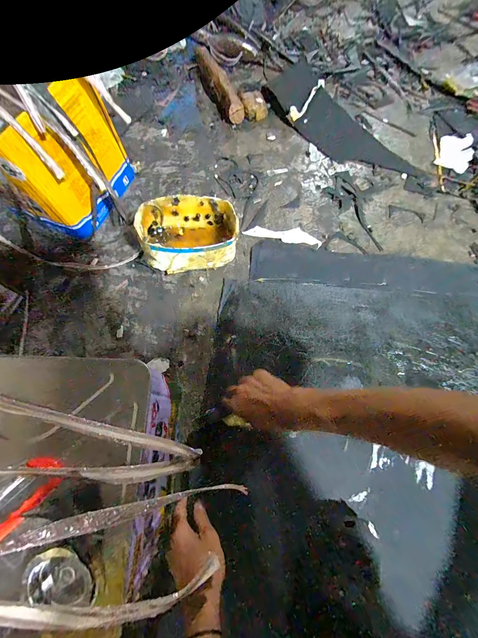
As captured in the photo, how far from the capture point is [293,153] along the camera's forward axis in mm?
727

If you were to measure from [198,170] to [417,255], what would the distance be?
1.883ft

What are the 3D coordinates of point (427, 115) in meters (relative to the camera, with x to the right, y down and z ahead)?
(0.540, -0.583, 0.771)

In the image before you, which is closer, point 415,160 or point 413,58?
point 415,160

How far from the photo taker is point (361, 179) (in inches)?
27.34

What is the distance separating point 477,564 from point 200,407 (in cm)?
46.9

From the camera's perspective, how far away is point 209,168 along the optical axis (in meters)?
0.704

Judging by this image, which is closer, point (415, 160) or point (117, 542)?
point (117, 542)

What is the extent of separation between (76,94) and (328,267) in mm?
584

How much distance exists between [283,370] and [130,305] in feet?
1.138

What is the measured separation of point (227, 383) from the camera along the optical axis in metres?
0.523

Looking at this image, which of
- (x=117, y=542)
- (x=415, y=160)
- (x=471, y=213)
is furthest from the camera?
(x=415, y=160)

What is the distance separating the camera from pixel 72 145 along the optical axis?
1.510 ft

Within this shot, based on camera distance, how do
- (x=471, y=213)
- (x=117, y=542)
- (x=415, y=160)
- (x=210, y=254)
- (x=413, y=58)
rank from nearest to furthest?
(x=117, y=542)
(x=210, y=254)
(x=471, y=213)
(x=415, y=160)
(x=413, y=58)

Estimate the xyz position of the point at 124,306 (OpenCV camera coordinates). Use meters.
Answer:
(-0.244, -0.027, 0.573)

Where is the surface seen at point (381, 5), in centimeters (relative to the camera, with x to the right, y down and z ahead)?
(51.7, -113.6, 97.6)

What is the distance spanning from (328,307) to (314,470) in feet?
1.012

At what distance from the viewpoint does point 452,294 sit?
1.831ft

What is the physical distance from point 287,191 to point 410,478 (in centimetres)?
65.3

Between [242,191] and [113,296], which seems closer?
[113,296]

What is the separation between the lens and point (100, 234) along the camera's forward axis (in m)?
0.639

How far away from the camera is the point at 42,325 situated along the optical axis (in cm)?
55.7

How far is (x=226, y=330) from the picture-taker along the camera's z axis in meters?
0.563
